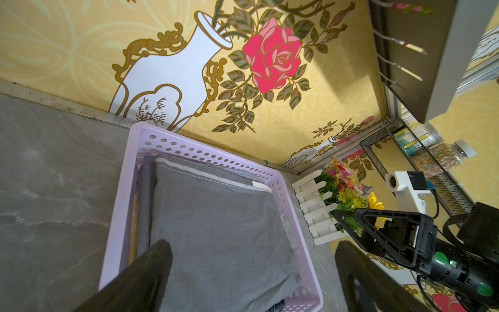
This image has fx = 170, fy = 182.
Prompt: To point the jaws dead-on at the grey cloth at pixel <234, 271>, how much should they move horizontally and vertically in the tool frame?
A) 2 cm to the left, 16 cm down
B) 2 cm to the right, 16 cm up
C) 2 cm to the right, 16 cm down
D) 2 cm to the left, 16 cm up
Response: A

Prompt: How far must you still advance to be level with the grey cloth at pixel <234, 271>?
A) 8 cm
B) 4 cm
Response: A

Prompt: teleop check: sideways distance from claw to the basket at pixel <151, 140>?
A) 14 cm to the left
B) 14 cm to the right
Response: A

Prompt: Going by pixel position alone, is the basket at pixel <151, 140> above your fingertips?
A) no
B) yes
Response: B

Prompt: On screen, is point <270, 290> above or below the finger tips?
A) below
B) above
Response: A

